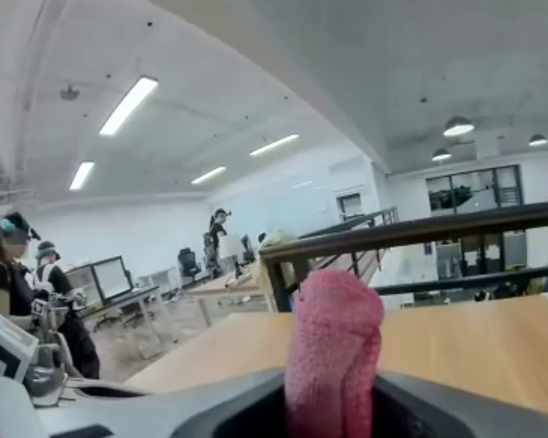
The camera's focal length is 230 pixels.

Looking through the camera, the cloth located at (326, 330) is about 0.07 m away.
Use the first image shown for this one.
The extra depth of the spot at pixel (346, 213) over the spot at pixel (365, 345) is 5.09 m.
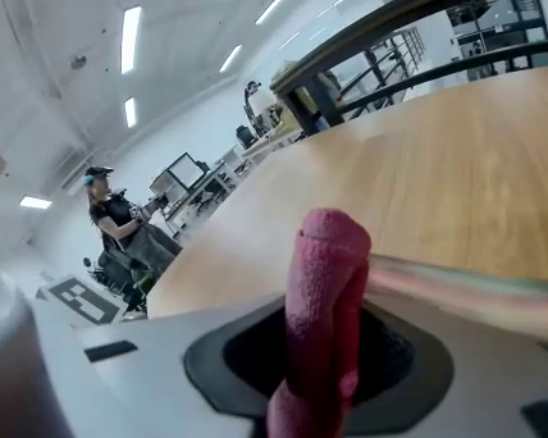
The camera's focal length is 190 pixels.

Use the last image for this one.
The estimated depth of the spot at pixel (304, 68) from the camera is 0.57 m.
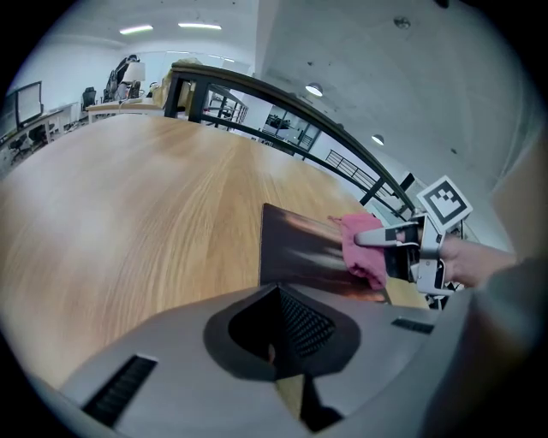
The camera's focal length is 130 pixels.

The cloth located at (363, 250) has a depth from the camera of 0.18 m.
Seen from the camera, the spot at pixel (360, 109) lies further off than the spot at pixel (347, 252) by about 3.44 m.
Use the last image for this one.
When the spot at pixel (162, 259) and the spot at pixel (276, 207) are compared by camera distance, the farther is the spot at pixel (276, 207).
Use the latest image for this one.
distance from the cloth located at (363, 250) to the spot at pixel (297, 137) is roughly 6.79 m
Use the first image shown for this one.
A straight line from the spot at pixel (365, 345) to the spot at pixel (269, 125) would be 5.72 m long.
